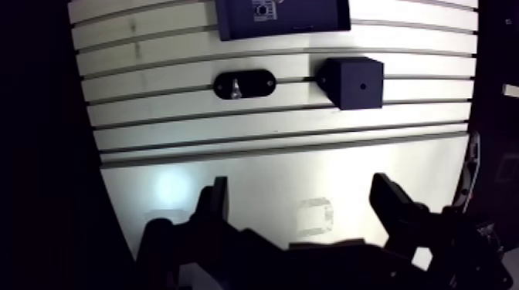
Before I go further, how long is the black oval holder? -> Maybe 4.2 in.
The black oval holder — how wide is it in reality? -> Somewhere near 1.8 in.
Estimate the distance that separates the dark blue tray at pixel (317,20) and the dark blue block at pixel (353,80). -> About 4.6 in.
